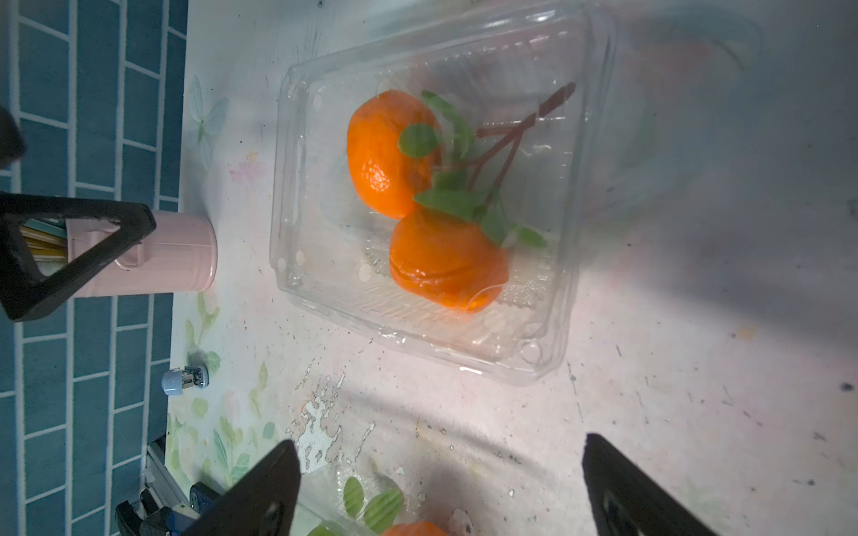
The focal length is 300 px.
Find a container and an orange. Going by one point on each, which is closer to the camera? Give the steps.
Container: pixel (496, 58), depth ≈ 18.2 cm
Orange: pixel (389, 175), depth ≈ 15.2 cm
Comparison: 15.2 < 18.2
Closer: orange
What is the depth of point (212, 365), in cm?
38.5
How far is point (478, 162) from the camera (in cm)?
19.0
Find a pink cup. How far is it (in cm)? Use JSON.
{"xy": [171, 263], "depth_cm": 33.5}
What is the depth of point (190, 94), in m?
0.398
